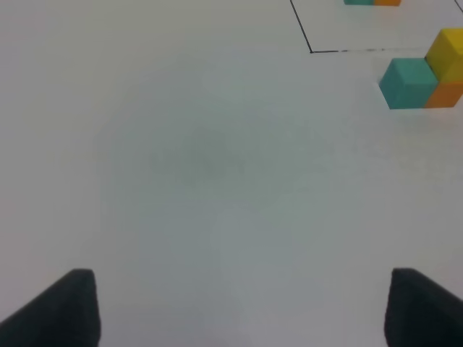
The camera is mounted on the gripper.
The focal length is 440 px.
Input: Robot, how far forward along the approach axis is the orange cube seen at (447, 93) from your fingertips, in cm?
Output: The forward distance from the fingertips along the tool axis to the orange cube seen at (447, 93) is 38.1 centimetres.
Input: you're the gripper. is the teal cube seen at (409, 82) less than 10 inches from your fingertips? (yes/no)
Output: No.
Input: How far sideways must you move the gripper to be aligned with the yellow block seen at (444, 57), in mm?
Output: The TCP must translate sideways to align with the yellow block seen at (444, 57), by 217 millimetres to the right.
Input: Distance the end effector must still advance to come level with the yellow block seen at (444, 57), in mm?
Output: Ignoring sideways offset, the yellow block seen at (444, 57) is ahead of the fingertips along the approach axis by 370 millimetres.
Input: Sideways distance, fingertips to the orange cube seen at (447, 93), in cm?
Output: The TCP must translate sideways to align with the orange cube seen at (447, 93), by 23.2 centimetres to the right.
